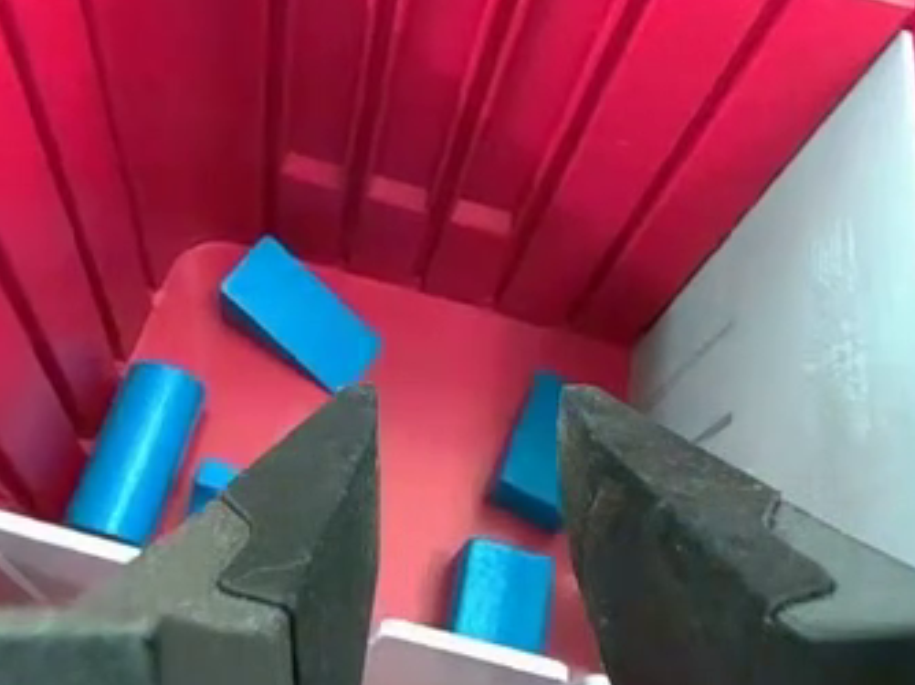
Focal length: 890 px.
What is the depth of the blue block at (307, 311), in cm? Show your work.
True span: about 3.2 cm
Edges: (273, 350), (327, 291)
Span in the image = sqrt((327 - 273)^2 + (350 - 291)^2) = 80 px
Depth = focal length * true span / span in the image = 890 * 3.2 / 80 = 35.6 cm
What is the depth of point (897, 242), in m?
0.197
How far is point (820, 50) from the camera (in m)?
0.229
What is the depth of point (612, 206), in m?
0.301
